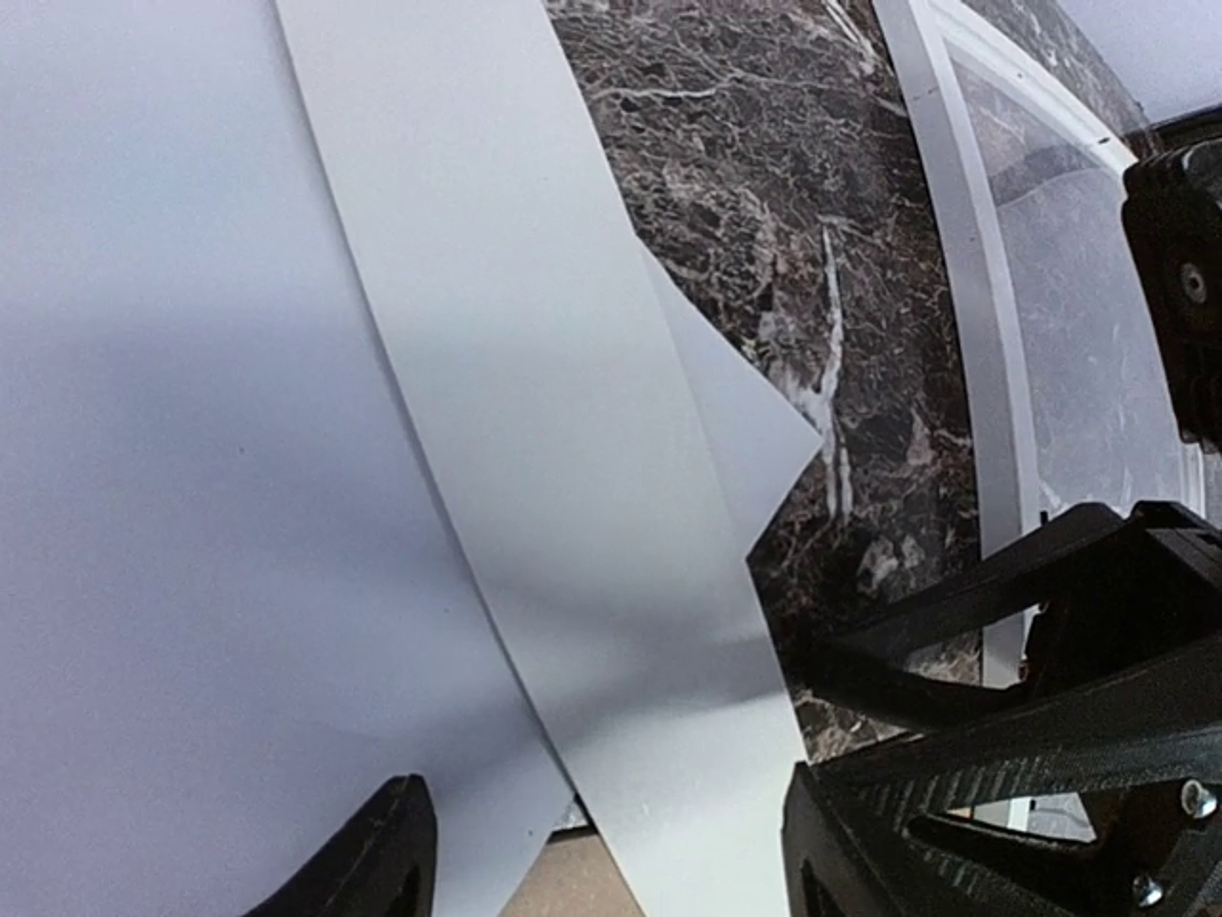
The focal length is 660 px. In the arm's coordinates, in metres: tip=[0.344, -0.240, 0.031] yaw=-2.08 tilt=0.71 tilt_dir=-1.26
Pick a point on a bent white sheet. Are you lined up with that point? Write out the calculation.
Bent white sheet: at (482, 211)
Going straight down, the gripper lands at: (565, 777)
Gap right in the picture ≈ -0.014 m
Gap up in the picture ≈ 0.099 m
Picture right, in the arm's axes = (cos(yaw), sin(yaw)) = (cos(-2.08), sin(-2.08)) = (-0.487, -0.873)
Picture up, in the arm's axes = (-sin(yaw), cos(yaw)) = (0.873, -0.487)
Move = gap right × picture right + gap up × picture up = -0.014 × (-0.487, -0.873) + 0.099 × (0.873, -0.487) = (0.093, -0.036) m
New position = tip + move = (0.344, -0.240) + (0.093, -0.036) = (0.437, -0.276) m
Distance to move = √(0.093² + (-0.036)²) = 0.100 m
Lined up (within 0.02 m)? 0.100 ≥ 0.02, so no
